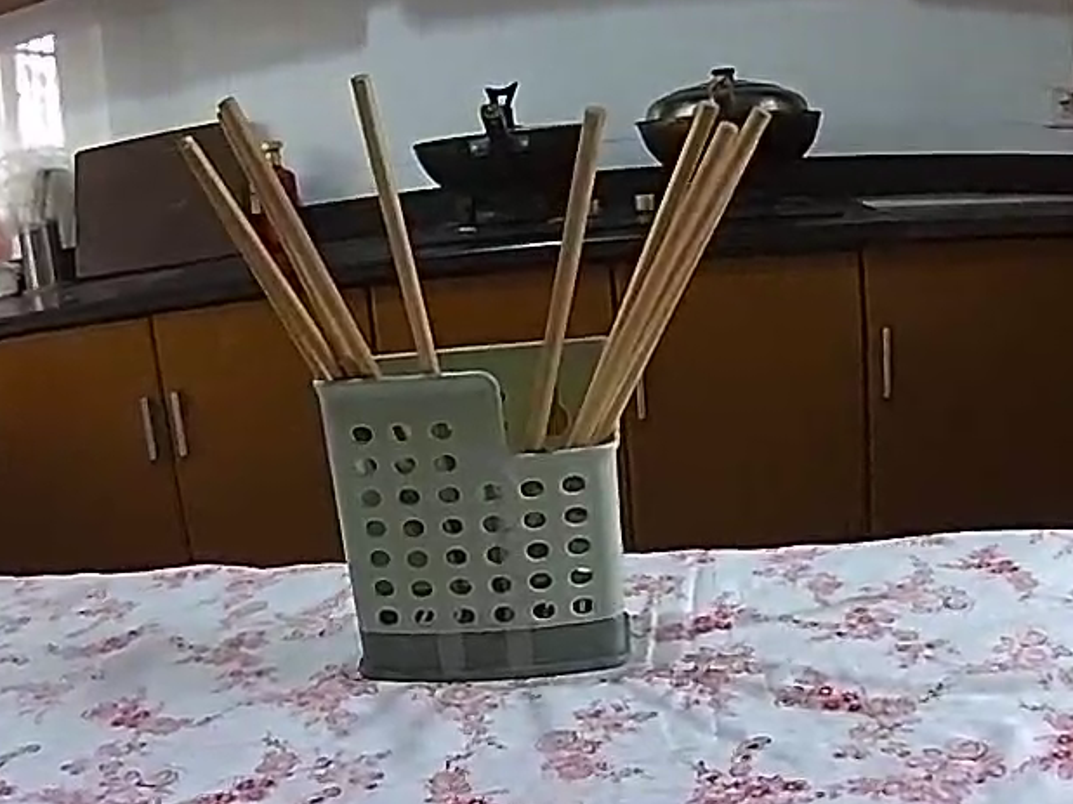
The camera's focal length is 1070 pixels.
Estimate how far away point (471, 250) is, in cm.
158.4
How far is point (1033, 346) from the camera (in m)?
1.545
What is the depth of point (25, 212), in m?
2.106
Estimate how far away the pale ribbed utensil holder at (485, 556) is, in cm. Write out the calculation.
True span ≈ 12.7 cm
Edges: (342, 533), (619, 496)
Span in pixels = √((619 − 342)² + (533 − 496)²) = 279 px
Depth = focal length × true span / span in pixels = 1070 × 12.7 / 279 = 48.7 cm
